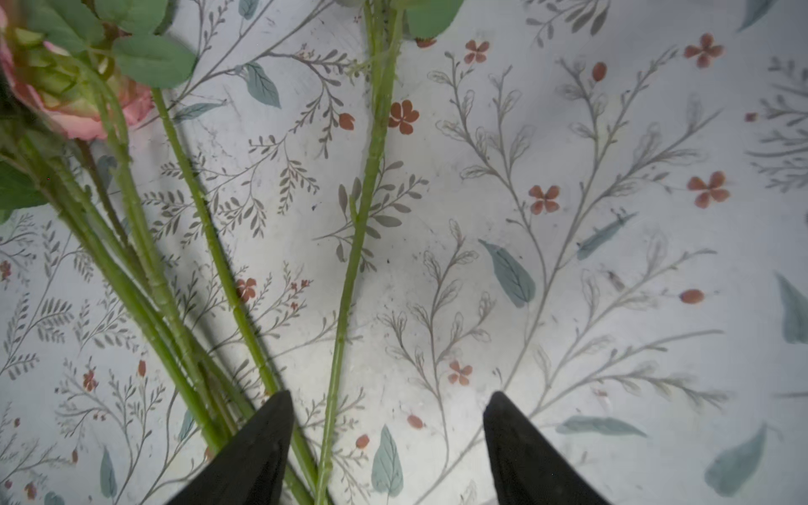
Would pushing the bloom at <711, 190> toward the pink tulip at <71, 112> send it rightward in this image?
no
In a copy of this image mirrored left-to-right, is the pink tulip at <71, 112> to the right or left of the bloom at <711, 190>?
right
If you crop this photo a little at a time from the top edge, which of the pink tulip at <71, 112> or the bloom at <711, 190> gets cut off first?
the pink tulip
